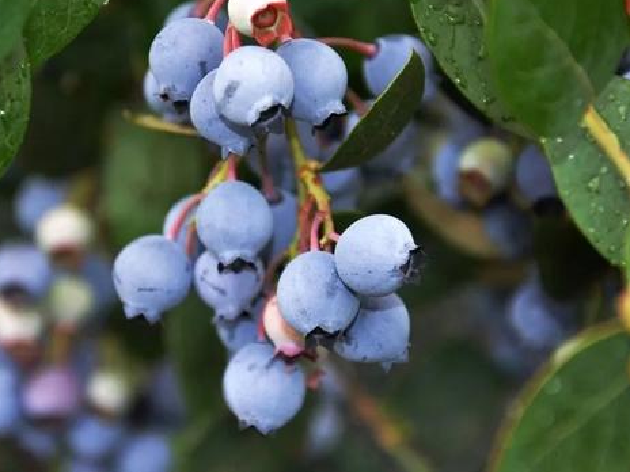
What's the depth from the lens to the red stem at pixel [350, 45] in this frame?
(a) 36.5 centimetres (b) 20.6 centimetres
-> a
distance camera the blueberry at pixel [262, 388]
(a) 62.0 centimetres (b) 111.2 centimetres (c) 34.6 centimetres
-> c
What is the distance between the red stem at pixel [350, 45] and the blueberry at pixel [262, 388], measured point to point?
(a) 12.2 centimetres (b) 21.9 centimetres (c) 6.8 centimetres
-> c
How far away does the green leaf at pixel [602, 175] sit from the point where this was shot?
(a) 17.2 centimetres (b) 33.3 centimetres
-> b
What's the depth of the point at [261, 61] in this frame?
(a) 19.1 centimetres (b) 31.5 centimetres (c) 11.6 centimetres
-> b
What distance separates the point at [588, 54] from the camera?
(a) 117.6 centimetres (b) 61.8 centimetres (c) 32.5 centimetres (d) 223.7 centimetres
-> c
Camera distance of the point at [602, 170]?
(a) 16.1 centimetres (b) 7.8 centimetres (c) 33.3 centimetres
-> c
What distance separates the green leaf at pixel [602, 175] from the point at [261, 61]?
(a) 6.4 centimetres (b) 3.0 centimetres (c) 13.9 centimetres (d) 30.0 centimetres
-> a
